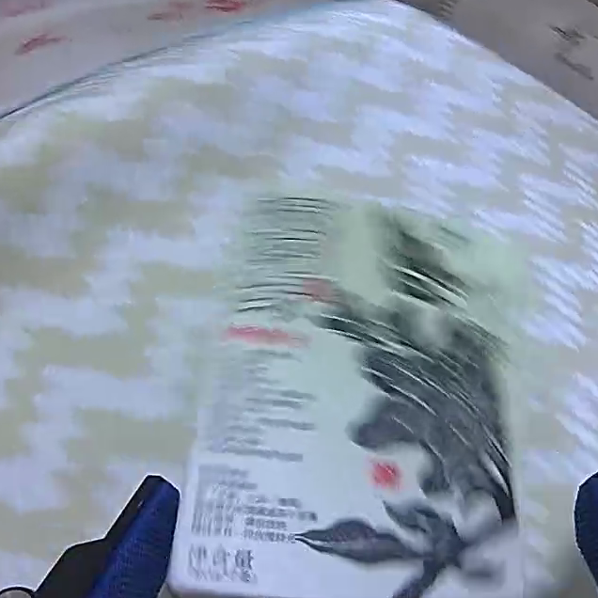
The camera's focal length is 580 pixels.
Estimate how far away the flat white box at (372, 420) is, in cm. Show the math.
True size ≈ 7.2 cm
Edges: (200, 398), (509, 438)
Size in pixels = sqrt((509 - 200)^2 + (438 - 398)^2) = 312 px
Distance = focal length * true size / size in pixels = 580 * 7.2 / 312 = 13.4 cm
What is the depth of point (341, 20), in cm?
26.6
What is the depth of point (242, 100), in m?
0.211
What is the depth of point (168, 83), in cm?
19.8
